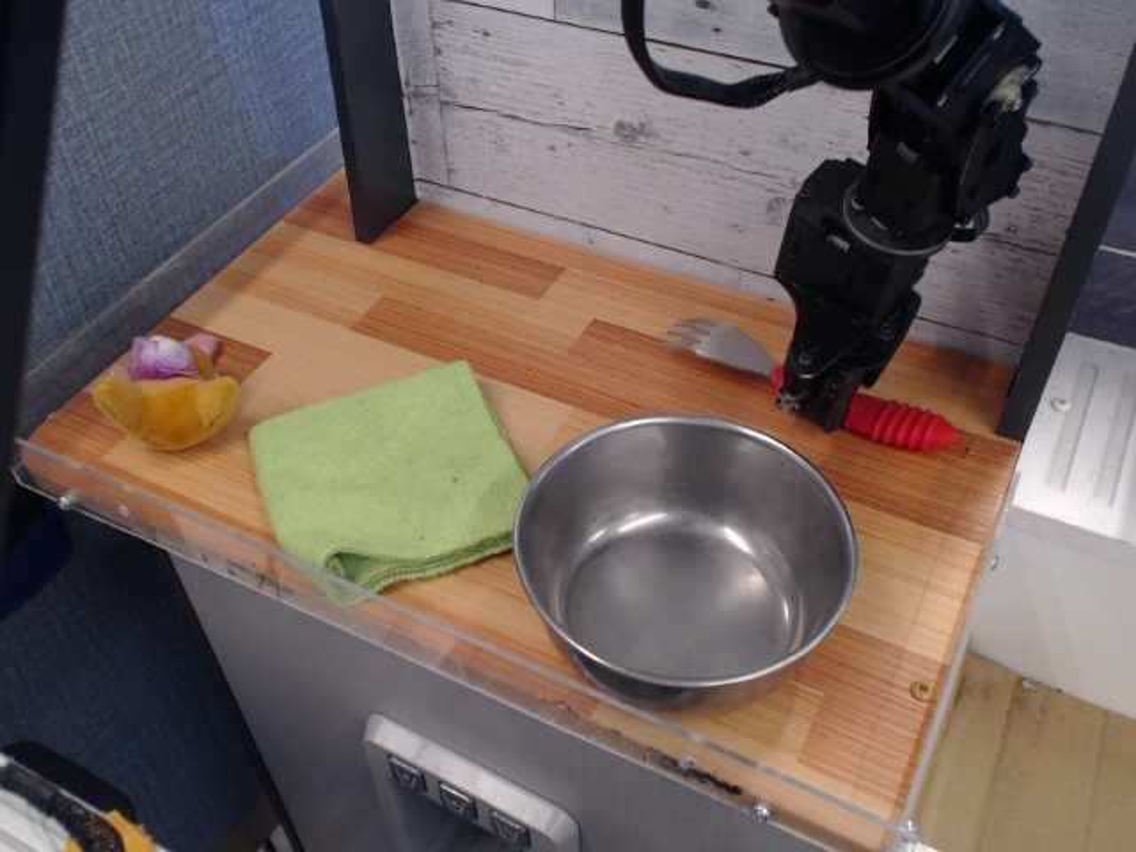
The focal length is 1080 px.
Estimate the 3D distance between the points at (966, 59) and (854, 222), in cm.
8.6
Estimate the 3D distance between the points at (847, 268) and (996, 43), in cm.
11.3
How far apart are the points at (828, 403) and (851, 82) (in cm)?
17.9
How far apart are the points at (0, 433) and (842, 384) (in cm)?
33.5
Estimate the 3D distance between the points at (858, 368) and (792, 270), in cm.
4.6
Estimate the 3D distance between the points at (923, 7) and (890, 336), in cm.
21.3
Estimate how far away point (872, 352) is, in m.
0.474
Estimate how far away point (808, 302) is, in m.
0.423
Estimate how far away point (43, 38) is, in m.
0.124
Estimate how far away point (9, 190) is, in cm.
13.0
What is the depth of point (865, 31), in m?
0.256
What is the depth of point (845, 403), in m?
0.439
